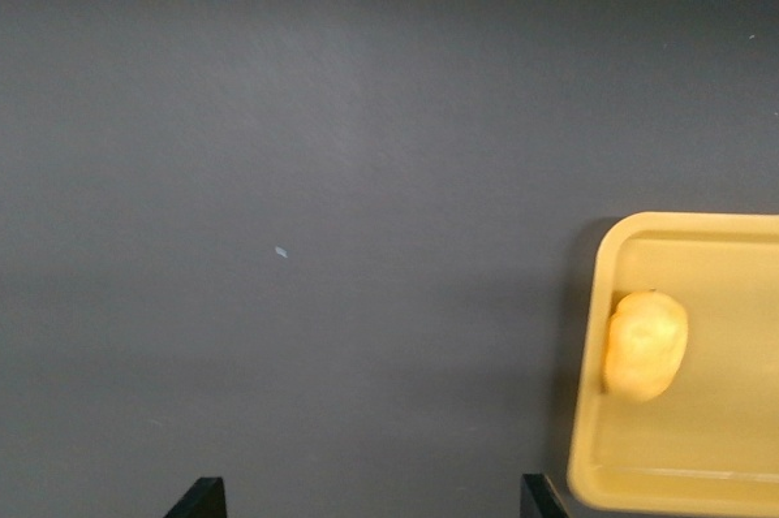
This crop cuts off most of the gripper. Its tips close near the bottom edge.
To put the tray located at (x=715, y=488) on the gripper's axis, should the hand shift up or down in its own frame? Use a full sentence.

To aim directly at the tray located at (x=715, y=488), the end effector must shift, in its own frame, down.

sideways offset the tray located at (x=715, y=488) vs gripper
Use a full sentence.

In the left-right direction, the tray is displaced from the claw by 29.1 centimeters to the right.

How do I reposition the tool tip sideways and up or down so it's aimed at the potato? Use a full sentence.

Before approaching the potato, the arm must first move 19.5 centimeters to the right and 2.2 centimeters up.

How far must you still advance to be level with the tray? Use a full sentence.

Moving straight along its axis, the tool tip reaches the level of the tray after 28.1 centimeters.

